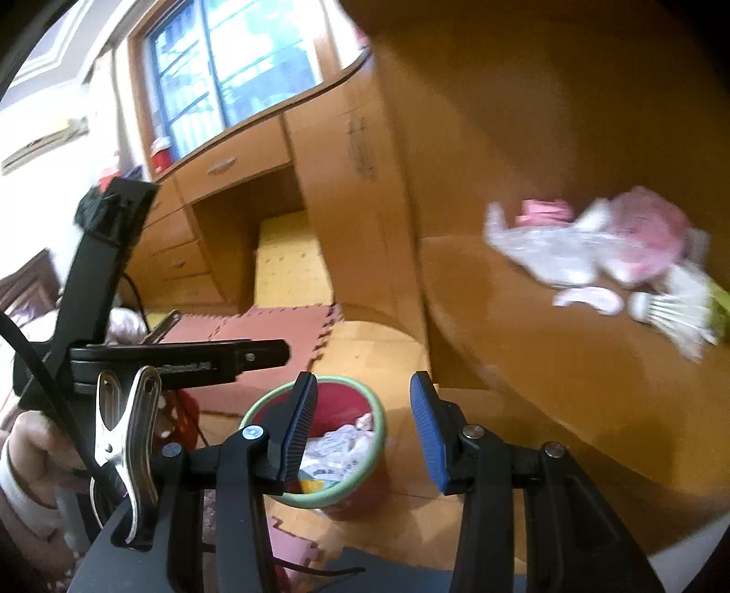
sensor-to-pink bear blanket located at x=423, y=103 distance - No pink bear blanket visible.
lens-to-surface at x=159, y=354 distance - 9.3 centimetres.
the curved wooden desk located at x=570, y=365 observed depth - 16.1 centimetres.
